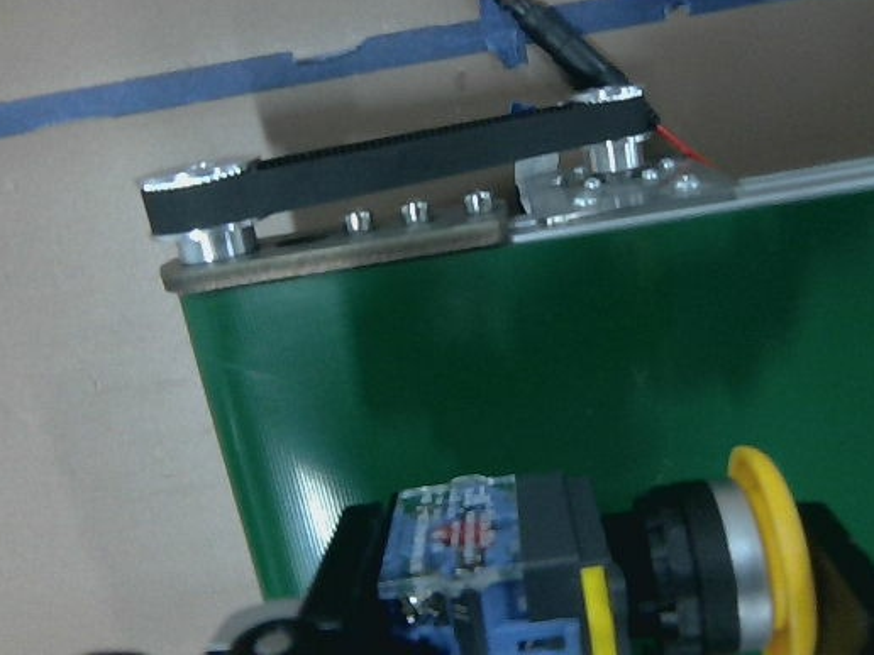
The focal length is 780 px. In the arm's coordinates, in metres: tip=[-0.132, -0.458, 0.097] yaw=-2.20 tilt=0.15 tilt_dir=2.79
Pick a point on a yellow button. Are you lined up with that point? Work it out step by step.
Yellow button: pixel (603, 550)
Where the gripper would land: (565, 459)
Offset right in the picture ≈ 0.000 m
Offset up in the picture ≈ 0.016 m, ignoring height (the point only appears below the landing spot because of the viewpoint)
Picture right, in the arm's axes = (cos(yaw), sin(yaw)) = (cos(-2.20), sin(-2.20)) = (-0.589, -0.808)
Picture up, in the arm's axes = (-sin(yaw), cos(yaw)) = (0.808, -0.589)
Move = offset right × picture right + offset up × picture up = 0.000 × (-0.589, -0.808) + 0.016 × (0.808, -0.589) = (0.013, -0.009) m
Target = tip + move = (-0.132, -0.458) + (0.013, -0.009) = (-0.119, -0.467) m
Length of the move = √(0.013² + (-0.009)²) = 0.016 m
Lined up (within 0.02 m)? 0.016 < 0.02, so yes
